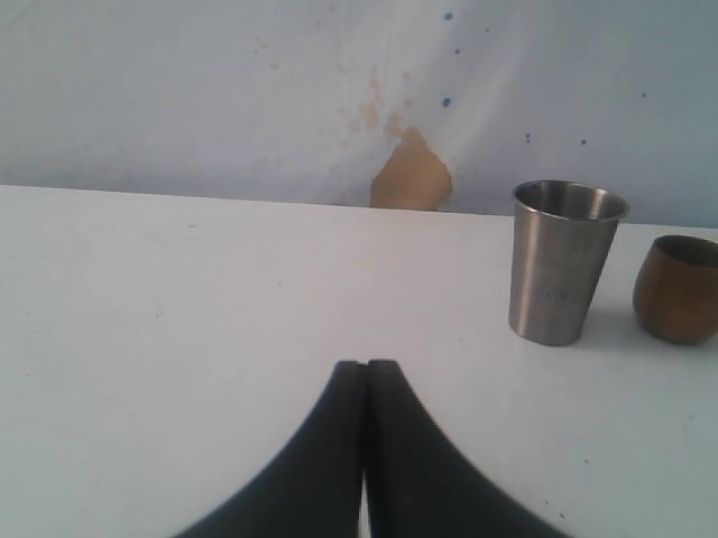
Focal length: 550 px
Seen from the camera, the spot at pixel (697, 323) lies further off than the spot at pixel (27, 499) by about 14cm.
From the lens, the spot at pixel (511, 437) is about 38cm away.
A straight line from the spot at pixel (310, 177) to the wall at (169, 91) would be 23cm long.
Of the two, the spot at pixel (471, 79) and the spot at pixel (468, 272), the farther is the spot at pixel (471, 79).
As the crow flies, the spot at pixel (134, 209) to the spot at pixel (697, 323) is 65cm.
The spot at pixel (310, 177) sits 81cm from the camera.
